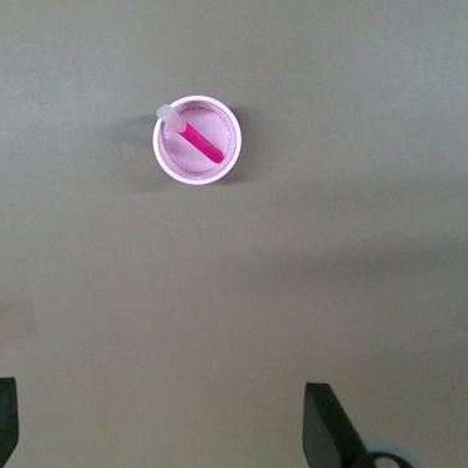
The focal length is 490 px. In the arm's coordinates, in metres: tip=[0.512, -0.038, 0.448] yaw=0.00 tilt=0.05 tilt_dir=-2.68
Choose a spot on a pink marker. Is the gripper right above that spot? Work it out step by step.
Pink marker: pixel (166, 113)
Going straight down, the gripper lands at: (197, 236)
Error right in the picture ≈ -0.025 m
Error up in the picture ≈ 0.138 m
Picture right, in the arm's axes = (cos(yaw), sin(yaw)) = (cos(0.00), sin(0.00)) = (1.000, 0.000)
Picture up, in the arm's axes = (-sin(yaw), cos(yaw)) = (0.000, 1.000)
Move = error right × picture right + error up × picture up = -0.025 × (1.000, 0.000) + 0.138 × (0.000, 1.000) = (-0.025, 0.138) m
New position = tip + move = (0.512, -0.038) + (-0.025, 0.138) = (0.487, 0.100) m
Length of the move = √((-0.025)² + 0.138²) = 0.140 m
Lined up (within 0.02 m)? 0.140 ≥ 0.02, so no
